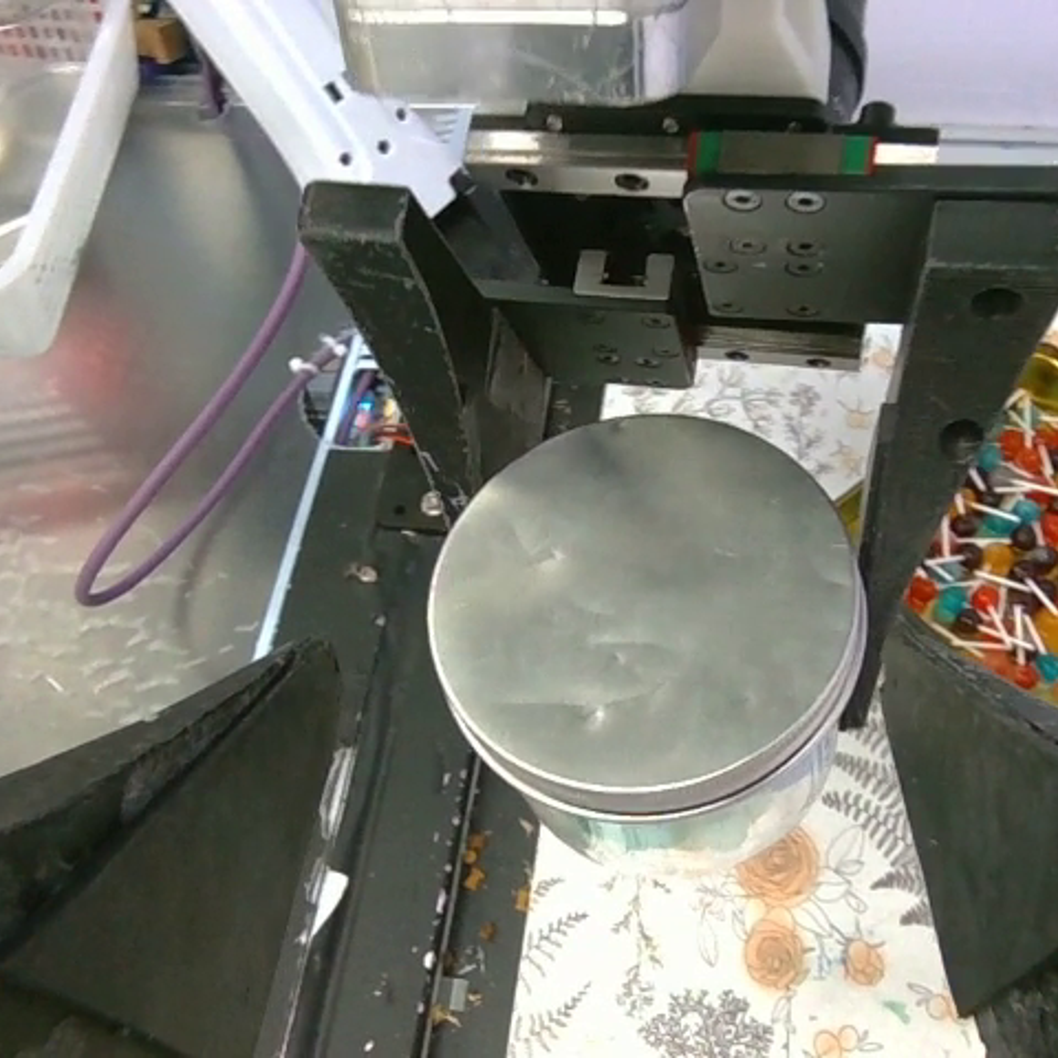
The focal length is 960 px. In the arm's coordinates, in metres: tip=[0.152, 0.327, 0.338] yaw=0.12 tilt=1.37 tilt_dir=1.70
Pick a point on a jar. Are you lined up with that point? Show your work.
Jar: at (646, 594)
Where the gripper would land, going straight down: (618, 704)
Offset right in the picture ≈ 0.006 m
Offset up in the picture ≈ 0.021 m
Picture right, in the arm's axes = (cos(yaw), sin(yaw)) = (cos(0.12), sin(0.12)) = (0.993, 0.120)
Picture up, in the arm's axes = (-sin(yaw), cos(yaw)) = (-0.120, 0.993)
Move = offset right × picture right + offset up × picture up = 0.006 × (0.993, 0.120) + 0.021 × (-0.120, 0.993) = (0.003, 0.022) m
Target = tip + move = (0.152, 0.327) + (0.003, 0.022) = (0.155, 0.349) m
Distance to move = √(0.003² + 0.022²) = 0.022 m
Lined up (within 0.02 m)? 0.022 ≥ 0.02, so no
